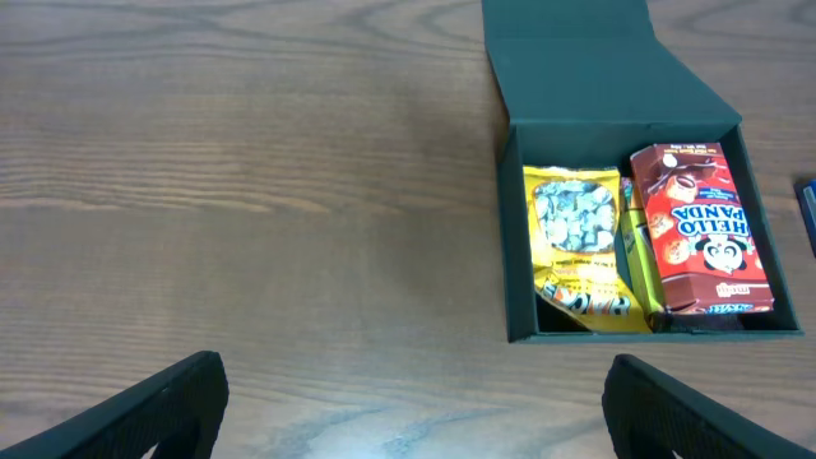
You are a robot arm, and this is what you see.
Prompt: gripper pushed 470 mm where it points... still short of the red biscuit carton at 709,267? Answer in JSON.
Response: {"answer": false}

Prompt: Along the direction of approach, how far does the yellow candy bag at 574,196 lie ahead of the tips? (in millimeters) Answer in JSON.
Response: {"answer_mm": 286}

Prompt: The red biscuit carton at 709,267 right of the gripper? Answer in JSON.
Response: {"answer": true}

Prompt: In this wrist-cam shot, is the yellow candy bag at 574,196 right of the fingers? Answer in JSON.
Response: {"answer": true}

